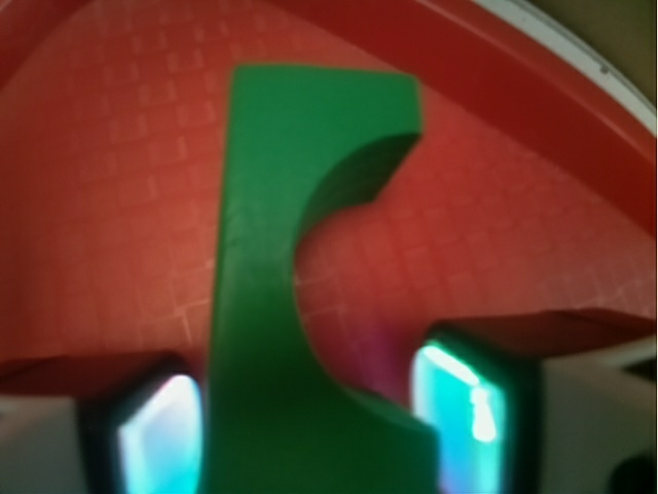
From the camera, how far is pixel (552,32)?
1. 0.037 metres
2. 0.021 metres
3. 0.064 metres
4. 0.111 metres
4.
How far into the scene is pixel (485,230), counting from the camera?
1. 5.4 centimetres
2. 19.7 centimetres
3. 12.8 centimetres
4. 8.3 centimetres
4.
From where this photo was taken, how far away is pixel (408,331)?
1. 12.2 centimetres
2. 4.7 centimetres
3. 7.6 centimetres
3.
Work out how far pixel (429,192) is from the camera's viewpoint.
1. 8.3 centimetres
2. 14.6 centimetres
1.
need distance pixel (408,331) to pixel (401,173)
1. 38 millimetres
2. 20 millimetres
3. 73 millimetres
1.
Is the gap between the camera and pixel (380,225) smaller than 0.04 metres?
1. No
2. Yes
1.
